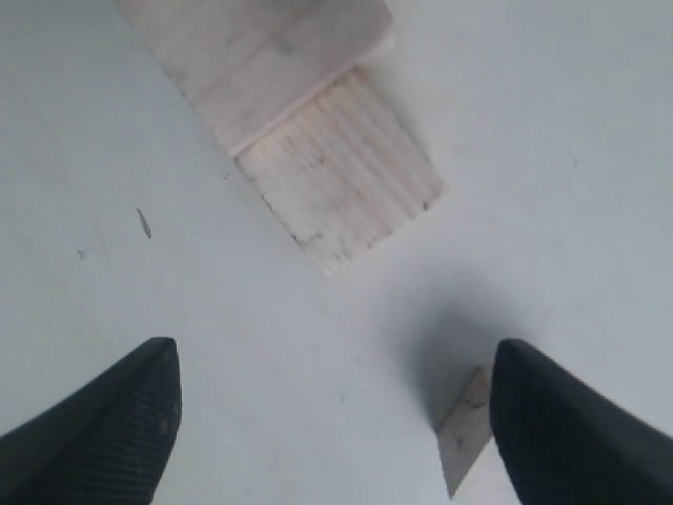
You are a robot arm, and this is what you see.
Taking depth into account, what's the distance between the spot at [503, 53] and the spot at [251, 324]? 150 millimetres
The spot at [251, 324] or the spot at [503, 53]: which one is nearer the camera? the spot at [503, 53]
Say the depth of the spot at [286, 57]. 141 millimetres
